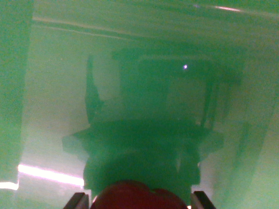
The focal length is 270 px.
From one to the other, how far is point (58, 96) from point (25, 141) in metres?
0.04

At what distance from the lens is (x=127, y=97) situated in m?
0.16

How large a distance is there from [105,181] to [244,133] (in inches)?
3.60

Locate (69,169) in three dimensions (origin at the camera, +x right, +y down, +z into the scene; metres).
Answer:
(-0.045, 0.040, 0.171)

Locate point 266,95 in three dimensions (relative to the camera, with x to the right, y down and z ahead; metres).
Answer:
(0.073, -0.007, 0.157)

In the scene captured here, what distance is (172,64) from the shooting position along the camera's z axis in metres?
0.15

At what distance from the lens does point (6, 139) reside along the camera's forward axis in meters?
0.17

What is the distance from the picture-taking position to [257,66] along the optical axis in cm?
15.3

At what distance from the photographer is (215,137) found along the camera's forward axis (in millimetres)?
163

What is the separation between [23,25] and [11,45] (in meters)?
0.01

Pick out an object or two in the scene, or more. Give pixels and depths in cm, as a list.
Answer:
- small bright point (185, 66): 15.4 cm

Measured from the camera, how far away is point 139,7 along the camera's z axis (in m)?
0.15

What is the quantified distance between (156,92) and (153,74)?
0.01 m

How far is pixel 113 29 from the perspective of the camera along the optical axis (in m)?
0.15

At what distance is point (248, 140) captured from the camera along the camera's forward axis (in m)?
0.16
